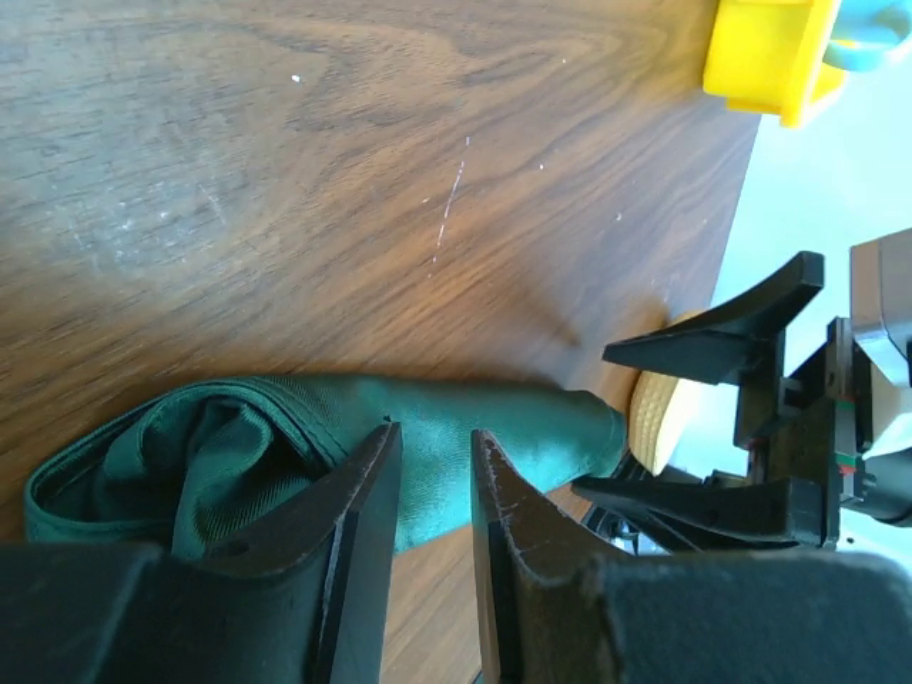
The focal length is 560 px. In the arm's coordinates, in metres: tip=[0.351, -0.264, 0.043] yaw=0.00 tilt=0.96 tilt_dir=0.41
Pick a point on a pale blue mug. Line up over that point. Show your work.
Pale blue mug: at (878, 24)
Spot straight below the gripper: (387, 415)
Error right in the image ≈ 0.327 m
Error up in the image ≈ 0.103 m
Image right, in the arm's axes = (cos(yaw), sin(yaw)) = (cos(0.00), sin(0.00)) = (1.000, 0.000)
Image up, in the arm's axes = (-sin(yaw), cos(yaw)) = (0.000, 1.000)
Move = error right * image right + error up * image up = 0.327 * (1.000, 0.000) + 0.103 * (0.000, 1.000) = (0.327, 0.103) m
Target = tip + move = (0.351, -0.264) + (0.327, 0.103) = (0.678, -0.161) m
Length of the move = sqrt(0.327^2 + 0.103^2) = 0.343 m
Lined up before the move (within 0.02 m)? 0.343 >= 0.02, so no
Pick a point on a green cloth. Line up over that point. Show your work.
Green cloth: at (207, 456)
Spot straight below the gripper: (387, 415)
Error right in the image ≈ -0.052 m
Error up in the image ≈ 0.020 m (measured in the arm's xy plane; from this camera angle, the point appears below the landing spot)
Image right, in the arm's axes = (cos(yaw), sin(yaw)) = (cos(0.00), sin(0.00)) = (1.000, 0.000)
Image up, in the arm's axes = (-sin(yaw), cos(yaw)) = (0.000, 1.000)
Move = error right * image right + error up * image up = -0.052 * (1.000, 0.000) + 0.020 * (0.000, 1.000) = (-0.052, 0.020) m
Target = tip + move = (0.351, -0.264) + (-0.052, 0.020) = (0.299, -0.244) m
Length of the move = sqrt((-0.052)^2 + 0.020^2) = 0.056 m
Lined up before the move (within 0.02 m)? 0.056 >= 0.02, so no
